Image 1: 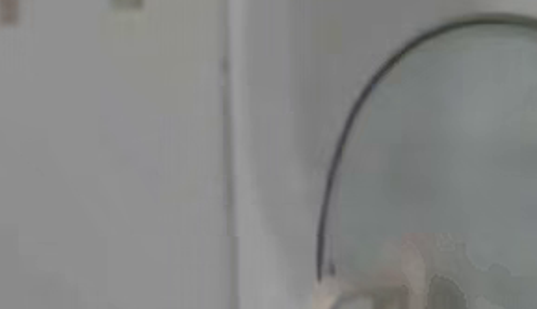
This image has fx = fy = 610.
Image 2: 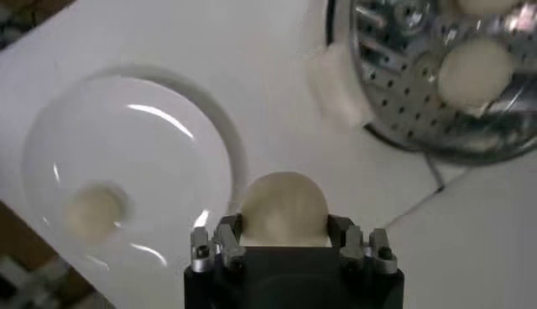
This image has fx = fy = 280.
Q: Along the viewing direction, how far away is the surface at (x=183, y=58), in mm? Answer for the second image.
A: 429
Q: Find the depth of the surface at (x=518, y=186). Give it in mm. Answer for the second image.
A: 552
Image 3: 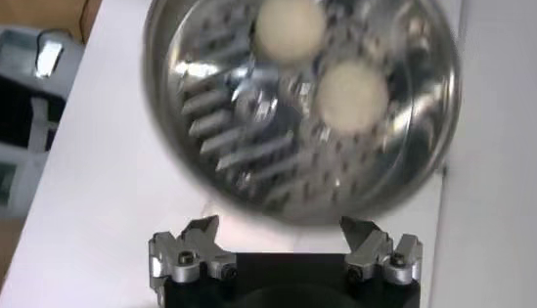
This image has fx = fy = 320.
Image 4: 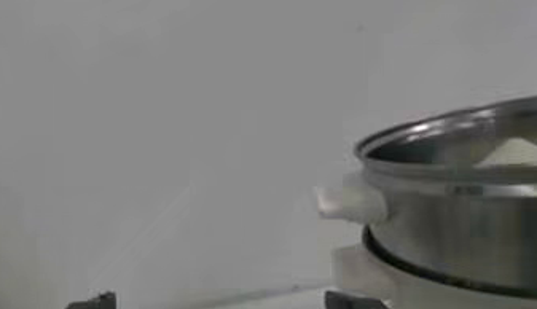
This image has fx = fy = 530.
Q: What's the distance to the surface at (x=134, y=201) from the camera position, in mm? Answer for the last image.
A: 673
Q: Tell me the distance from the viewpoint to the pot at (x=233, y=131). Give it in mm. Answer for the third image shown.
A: 342
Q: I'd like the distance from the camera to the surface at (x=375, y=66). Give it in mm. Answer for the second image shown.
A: 321
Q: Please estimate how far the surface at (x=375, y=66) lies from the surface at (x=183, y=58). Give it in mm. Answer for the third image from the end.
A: 284
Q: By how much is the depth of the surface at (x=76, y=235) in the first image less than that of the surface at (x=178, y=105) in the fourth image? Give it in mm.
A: 91
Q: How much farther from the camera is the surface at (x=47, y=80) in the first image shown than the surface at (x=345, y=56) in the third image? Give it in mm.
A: 199
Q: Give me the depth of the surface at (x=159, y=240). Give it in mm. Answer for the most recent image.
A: 681
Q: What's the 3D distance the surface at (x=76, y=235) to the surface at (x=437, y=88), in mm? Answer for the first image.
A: 399
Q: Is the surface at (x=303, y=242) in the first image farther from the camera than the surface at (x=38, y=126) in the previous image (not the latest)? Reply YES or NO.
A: NO
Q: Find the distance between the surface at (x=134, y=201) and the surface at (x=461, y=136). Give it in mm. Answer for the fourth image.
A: 396
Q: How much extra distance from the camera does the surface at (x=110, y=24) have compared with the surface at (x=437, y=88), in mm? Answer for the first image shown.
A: 284
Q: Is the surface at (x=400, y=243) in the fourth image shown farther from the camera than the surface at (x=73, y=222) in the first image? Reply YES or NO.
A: NO
